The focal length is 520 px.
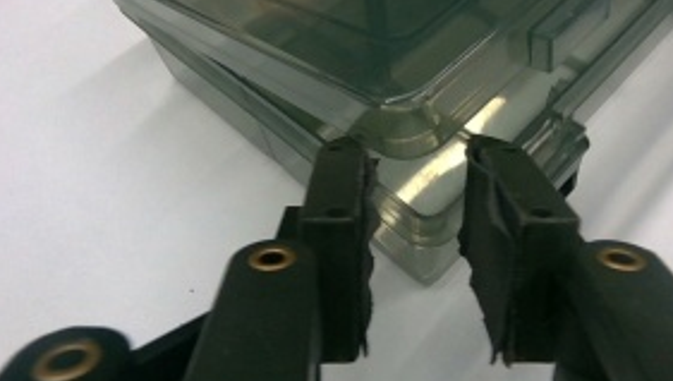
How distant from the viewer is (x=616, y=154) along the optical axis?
6.05 inches

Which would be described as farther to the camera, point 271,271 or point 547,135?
point 547,135

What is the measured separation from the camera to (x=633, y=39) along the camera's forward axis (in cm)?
13.2

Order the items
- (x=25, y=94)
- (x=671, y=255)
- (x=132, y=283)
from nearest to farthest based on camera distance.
(x=671, y=255)
(x=132, y=283)
(x=25, y=94)

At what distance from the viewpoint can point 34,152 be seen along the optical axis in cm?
19.0

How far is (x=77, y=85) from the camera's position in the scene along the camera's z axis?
206mm

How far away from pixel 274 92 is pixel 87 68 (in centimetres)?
11.0

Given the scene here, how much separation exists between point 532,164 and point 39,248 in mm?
149

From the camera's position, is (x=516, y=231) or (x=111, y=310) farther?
(x=111, y=310)

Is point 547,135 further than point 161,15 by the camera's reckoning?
No

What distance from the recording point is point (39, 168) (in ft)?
0.61

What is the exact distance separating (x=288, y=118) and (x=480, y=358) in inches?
3.06

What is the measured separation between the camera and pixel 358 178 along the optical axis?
0.09m

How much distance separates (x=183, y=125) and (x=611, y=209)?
0.14m

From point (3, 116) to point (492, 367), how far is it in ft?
0.63

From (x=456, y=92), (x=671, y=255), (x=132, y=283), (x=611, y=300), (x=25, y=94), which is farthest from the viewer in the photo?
(x=25, y=94)

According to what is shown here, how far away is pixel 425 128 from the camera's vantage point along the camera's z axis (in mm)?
107

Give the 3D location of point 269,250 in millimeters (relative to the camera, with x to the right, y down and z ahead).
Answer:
(-10, 9, 78)

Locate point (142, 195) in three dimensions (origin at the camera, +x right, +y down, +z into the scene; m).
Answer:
(-0.062, 0.002, 0.173)

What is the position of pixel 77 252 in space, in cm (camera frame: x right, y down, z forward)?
(-7.8, 1.9, 16.4)

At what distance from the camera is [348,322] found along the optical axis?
0.08m

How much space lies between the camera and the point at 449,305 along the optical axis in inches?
5.39

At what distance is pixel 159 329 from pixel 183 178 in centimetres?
5.0
